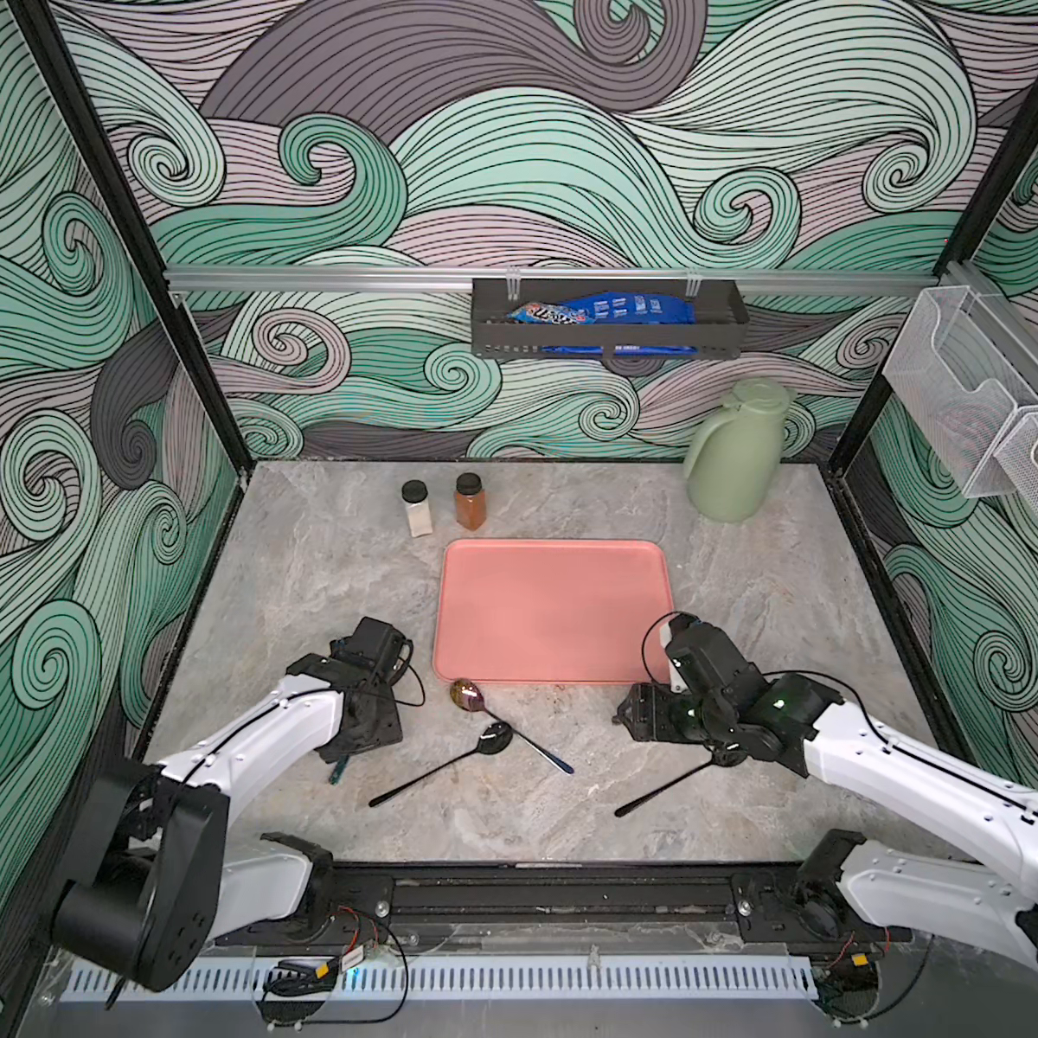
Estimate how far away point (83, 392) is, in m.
0.825
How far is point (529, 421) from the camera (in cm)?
121.1
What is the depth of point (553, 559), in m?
1.102
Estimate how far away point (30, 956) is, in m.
0.720
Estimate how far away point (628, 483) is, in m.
1.211
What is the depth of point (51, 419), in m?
0.766
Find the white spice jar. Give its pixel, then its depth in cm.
(414, 491), 105.9 cm
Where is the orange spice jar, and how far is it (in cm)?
(470, 497), 107.7 cm
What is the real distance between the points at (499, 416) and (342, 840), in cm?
74.2
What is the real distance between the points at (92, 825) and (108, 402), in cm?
64.2
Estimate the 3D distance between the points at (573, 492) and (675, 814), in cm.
57.8
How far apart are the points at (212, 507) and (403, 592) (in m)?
0.419
